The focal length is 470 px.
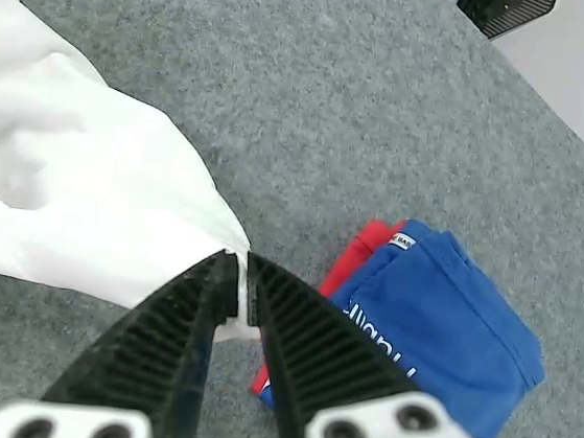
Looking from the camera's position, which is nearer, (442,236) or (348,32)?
(442,236)

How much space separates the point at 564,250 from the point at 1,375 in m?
0.517

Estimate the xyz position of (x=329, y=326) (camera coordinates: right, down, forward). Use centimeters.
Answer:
(0.8, 2.4, 10.6)

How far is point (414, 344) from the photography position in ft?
1.172

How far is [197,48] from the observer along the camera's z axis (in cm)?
34.4

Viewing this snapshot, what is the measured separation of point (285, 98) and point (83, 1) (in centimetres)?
15.8

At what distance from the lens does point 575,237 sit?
1.705 feet

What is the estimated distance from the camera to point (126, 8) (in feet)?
1.060

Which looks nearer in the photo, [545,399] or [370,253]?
[370,253]

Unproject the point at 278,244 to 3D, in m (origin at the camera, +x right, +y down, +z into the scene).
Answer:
(-0.010, 0.019, 0.363)

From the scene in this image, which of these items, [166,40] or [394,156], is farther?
[394,156]

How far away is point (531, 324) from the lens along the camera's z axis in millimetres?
484

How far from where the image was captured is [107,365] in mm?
90

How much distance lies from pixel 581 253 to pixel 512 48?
83.3 cm

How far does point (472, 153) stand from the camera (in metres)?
0.460

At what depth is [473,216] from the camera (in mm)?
457

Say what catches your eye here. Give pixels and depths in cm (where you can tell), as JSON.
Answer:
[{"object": "folded blue shirt", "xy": [437, 324], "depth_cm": 36.0}, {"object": "white shirt", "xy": [60, 210]}, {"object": "red shirt", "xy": [356, 261], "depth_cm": 37.0}]

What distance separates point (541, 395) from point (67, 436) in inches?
20.41
